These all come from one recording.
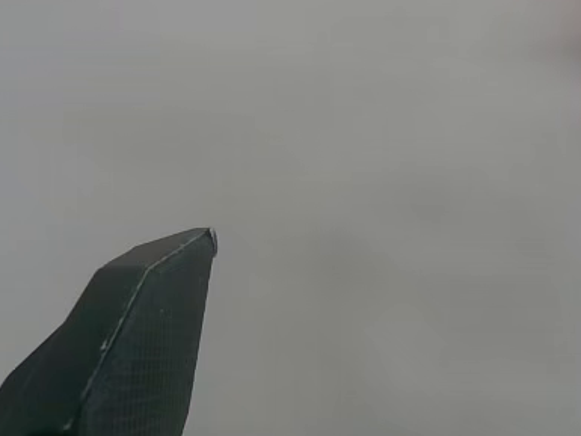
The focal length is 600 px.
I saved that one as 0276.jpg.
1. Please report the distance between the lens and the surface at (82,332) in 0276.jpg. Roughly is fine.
3 inches
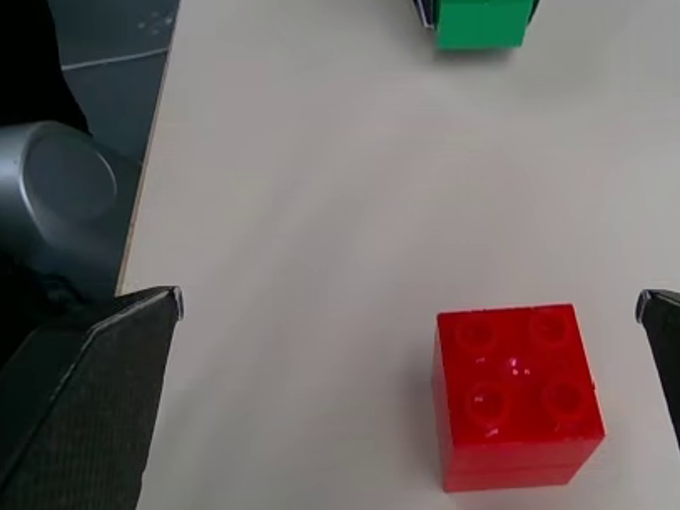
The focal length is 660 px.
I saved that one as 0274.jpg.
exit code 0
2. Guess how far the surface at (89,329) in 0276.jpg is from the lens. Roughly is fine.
3 inches
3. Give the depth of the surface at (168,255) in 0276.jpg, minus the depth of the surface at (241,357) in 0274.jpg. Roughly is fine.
-4 inches
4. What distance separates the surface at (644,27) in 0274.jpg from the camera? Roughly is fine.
9 inches
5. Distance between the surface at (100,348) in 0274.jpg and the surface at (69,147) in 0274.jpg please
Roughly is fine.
14 inches
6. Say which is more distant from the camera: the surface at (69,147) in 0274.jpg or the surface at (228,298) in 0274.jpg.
The surface at (69,147) in 0274.jpg
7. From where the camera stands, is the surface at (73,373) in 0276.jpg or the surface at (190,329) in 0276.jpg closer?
The surface at (73,373) in 0276.jpg
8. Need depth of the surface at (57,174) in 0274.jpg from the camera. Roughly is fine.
15 inches
